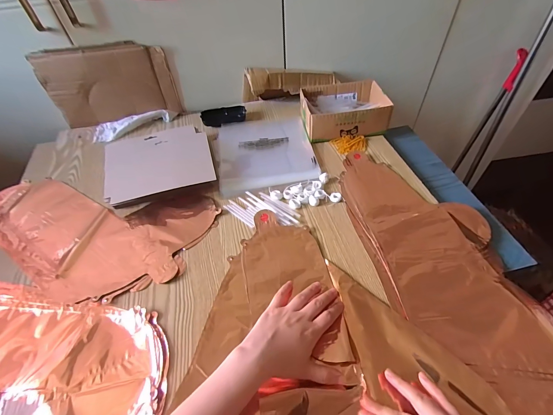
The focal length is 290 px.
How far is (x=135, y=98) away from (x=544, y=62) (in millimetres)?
1374

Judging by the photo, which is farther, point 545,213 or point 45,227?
point 545,213

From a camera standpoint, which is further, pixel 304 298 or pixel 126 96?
pixel 126 96

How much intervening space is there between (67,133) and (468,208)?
3.094ft

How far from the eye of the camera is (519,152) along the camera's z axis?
1.820 metres

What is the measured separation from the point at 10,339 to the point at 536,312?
744mm

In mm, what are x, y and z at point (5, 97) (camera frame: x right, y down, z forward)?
(-983, -398, 1044)

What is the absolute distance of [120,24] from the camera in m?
0.628

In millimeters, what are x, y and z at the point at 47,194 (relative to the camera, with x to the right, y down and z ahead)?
(-489, -27, 613)

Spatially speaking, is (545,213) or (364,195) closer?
(364,195)

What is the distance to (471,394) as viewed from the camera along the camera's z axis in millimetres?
334

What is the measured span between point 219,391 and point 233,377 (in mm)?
19

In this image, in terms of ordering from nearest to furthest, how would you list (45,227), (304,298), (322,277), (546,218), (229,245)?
1. (304,298)
2. (322,277)
3. (229,245)
4. (45,227)
5. (546,218)

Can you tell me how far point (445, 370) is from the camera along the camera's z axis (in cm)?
35.1

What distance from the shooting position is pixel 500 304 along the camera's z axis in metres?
0.404

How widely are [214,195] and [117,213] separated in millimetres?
191

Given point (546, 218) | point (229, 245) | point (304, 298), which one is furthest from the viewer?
point (546, 218)

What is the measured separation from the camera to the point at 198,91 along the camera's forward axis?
77.3cm

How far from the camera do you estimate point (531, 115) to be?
169.8 cm

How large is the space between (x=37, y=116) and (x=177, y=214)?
1044mm

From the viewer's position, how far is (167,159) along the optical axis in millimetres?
609

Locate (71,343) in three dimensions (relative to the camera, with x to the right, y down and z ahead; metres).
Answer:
(-0.288, 0.191, 0.403)

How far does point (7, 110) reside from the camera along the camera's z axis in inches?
41.28
